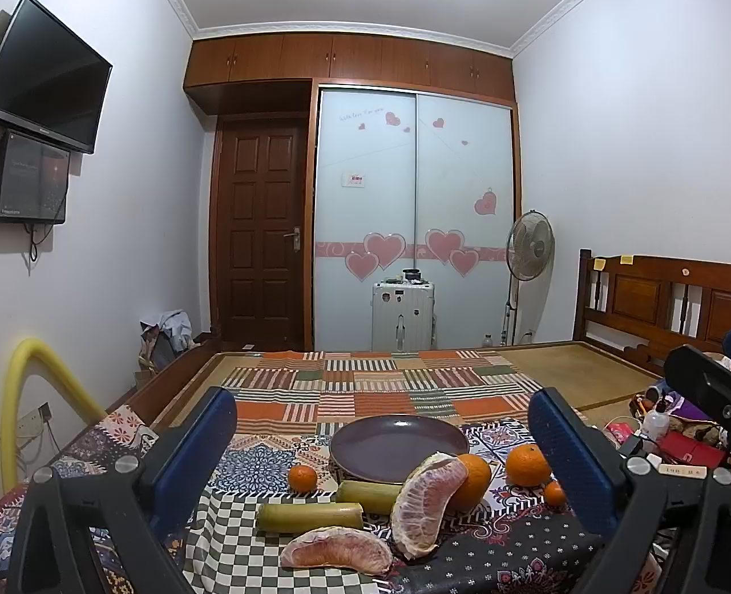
How far does the camera sit from the surface at column 544, row 209?
I'd say 2.11 m.
Could you check if the patchwork cover @ column 383, row 379 is closer to the camera than 0.6 m?
No.
Range to the large orange @ column 475, row 480?
0.32 m or so.
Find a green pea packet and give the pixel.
No green pea packet in view, so I can't say.
Give an estimate of the distance between the empty purple plate @ column 398, row 447 and the surface at column 505, row 173.
I get 2.45 m.
